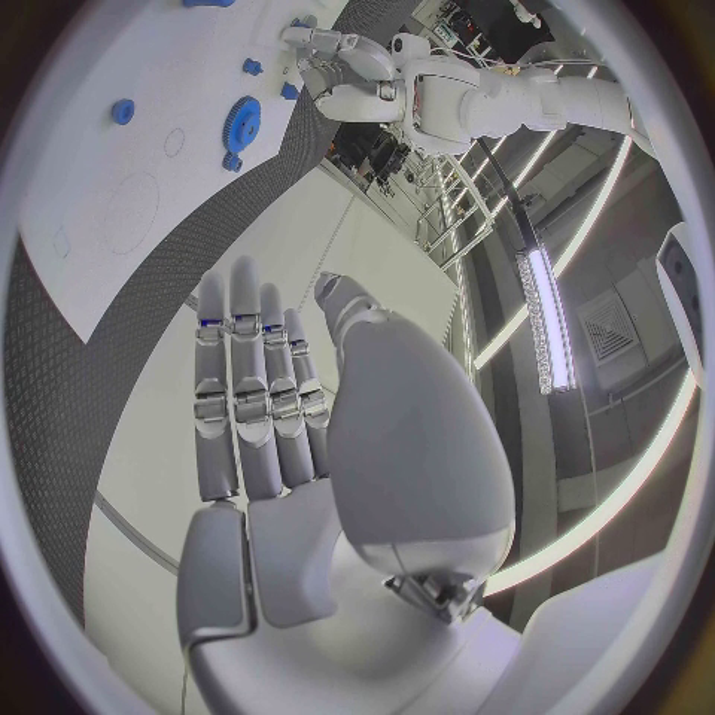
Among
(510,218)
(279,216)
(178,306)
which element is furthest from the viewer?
(510,218)

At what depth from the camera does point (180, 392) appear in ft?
2.634

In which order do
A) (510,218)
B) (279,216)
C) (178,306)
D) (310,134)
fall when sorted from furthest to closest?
(510,218), (279,216), (310,134), (178,306)

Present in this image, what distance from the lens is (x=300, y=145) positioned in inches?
15.07

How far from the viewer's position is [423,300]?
1.462m

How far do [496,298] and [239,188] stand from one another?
9.377 feet

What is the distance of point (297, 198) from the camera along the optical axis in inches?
43.49

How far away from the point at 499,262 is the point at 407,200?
157.5 cm

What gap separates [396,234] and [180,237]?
4.542 feet

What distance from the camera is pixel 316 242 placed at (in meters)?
1.204

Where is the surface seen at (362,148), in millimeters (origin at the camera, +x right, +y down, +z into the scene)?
(103, -1494, 1421)

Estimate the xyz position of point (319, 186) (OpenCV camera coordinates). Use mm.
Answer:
(-206, -893, 1126)

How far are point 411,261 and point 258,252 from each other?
3.483 ft

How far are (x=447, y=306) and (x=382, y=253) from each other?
65.8 cm

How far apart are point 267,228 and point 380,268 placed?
78.0cm

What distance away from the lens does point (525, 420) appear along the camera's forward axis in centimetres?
160.5

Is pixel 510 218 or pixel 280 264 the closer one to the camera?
pixel 280 264

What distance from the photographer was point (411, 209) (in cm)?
275.1

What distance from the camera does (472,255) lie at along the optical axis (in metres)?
2.654

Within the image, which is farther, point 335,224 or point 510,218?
point 510,218

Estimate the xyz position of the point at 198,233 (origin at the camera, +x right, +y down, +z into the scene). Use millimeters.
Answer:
(-239, -156, 238)

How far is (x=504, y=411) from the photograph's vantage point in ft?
6.105

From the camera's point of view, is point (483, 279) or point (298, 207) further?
point (483, 279)
